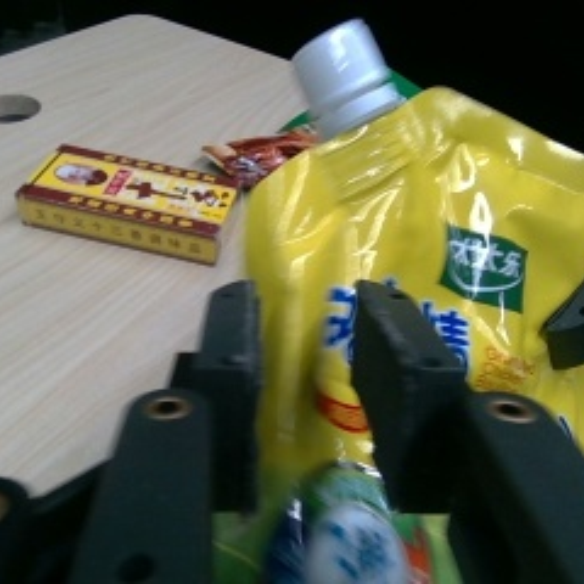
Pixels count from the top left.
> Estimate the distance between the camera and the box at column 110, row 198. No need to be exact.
31 cm.
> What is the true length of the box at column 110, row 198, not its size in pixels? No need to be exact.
12 cm.
